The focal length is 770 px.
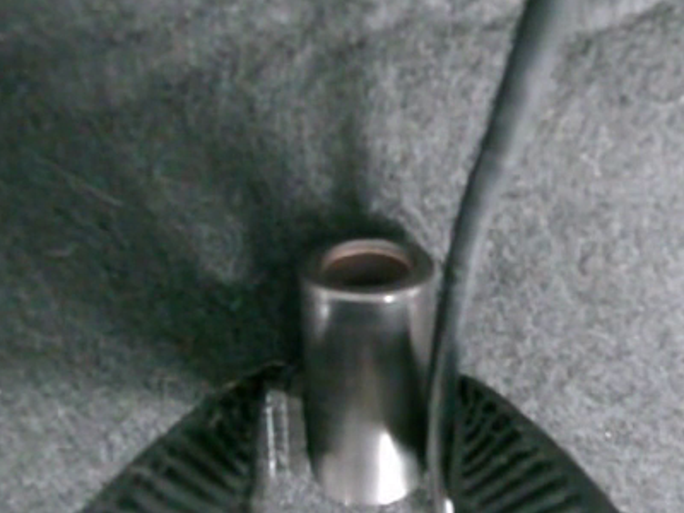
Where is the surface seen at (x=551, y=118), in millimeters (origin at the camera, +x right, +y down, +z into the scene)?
(40, -26, 146)

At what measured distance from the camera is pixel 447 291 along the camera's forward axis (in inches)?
5.93

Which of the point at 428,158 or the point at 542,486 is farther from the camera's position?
the point at 428,158

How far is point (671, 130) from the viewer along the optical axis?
5.79 inches

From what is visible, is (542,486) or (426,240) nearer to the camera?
(542,486)

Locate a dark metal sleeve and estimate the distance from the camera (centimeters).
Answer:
(366, 359), 11.6 centimeters

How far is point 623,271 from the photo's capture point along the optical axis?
0.16 meters

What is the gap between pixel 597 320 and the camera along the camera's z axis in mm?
166

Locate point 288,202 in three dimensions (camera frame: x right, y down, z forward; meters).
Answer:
(-0.010, -0.010, 0.148)

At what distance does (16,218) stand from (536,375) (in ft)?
0.37

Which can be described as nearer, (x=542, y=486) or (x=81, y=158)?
(x=542, y=486)

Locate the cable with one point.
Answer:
[524, 86]

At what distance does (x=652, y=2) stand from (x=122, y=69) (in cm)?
9.5

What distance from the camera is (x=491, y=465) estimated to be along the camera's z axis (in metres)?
0.10

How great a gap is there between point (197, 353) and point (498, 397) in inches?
2.67

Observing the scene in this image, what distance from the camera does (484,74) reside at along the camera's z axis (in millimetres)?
143

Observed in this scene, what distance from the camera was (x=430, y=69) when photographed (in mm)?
142

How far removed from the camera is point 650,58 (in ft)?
0.46

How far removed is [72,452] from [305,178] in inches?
3.15
